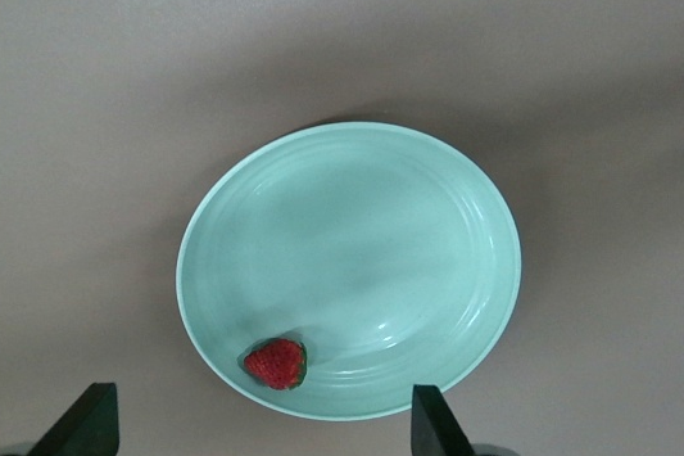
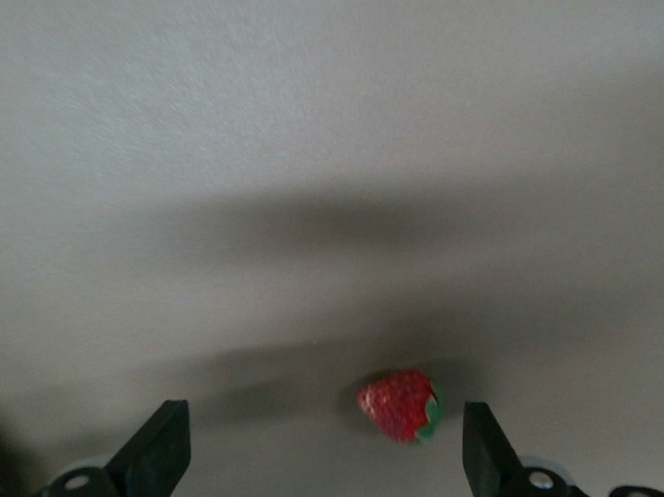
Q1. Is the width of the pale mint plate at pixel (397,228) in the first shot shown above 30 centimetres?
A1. no

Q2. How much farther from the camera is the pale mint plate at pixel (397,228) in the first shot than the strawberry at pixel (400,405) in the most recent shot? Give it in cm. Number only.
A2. 9.3

